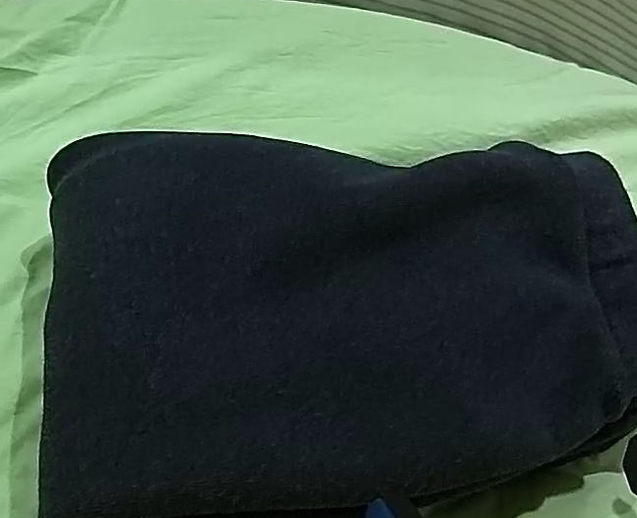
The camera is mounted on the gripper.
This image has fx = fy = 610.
Input: How far from the camera would you say the surface at x=436, y=471 is in cm?
Output: 16.4 centimeters
Input: Tell me: the surface at x=500, y=435 or the surface at x=626, y=329, which is nearer the camera?
Output: The surface at x=500, y=435
Input: Would you say the surface at x=144, y=453 lies more than 7 centimeters from where the camera is?
Output: Yep
Input: Q: distance between the surface at x=480, y=408 and the surface at x=144, y=453 in cm?
Output: 10.1 centimeters
Input: How much is the distance from the surface at x=472, y=242 to the surface at x=436, y=471 in cm?
Output: 8.3 centimeters
Input: Judge whether the surface at x=480, y=408 lies more than 30 centimeters away from the camera.
Output: Nope
